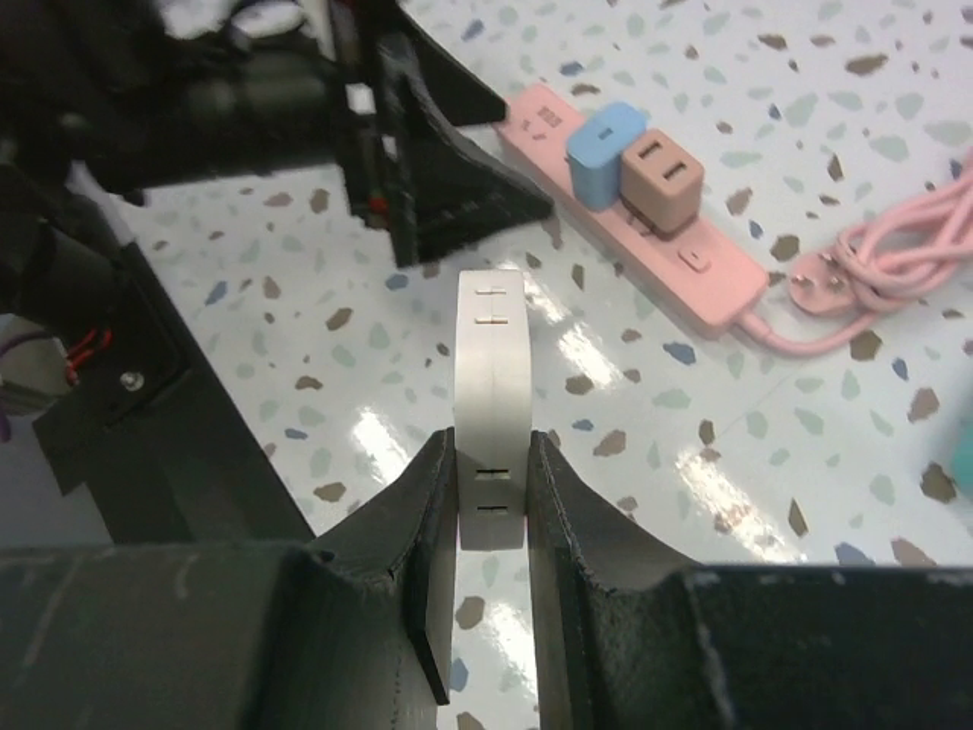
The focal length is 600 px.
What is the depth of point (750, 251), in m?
0.352
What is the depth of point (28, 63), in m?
0.205
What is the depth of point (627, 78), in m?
0.408
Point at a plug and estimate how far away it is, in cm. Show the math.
Pixel: (660, 174)
Opposite edges: (627, 151), (697, 212)
Span in the image = sqrt((697 - 627)**2 + (212 - 151)**2) = 93 px
Real span ~ 5.0 cm
Distance from the camera = focal length * real span / span in the image = 600 * 5.0 / 93 = 32.3 cm
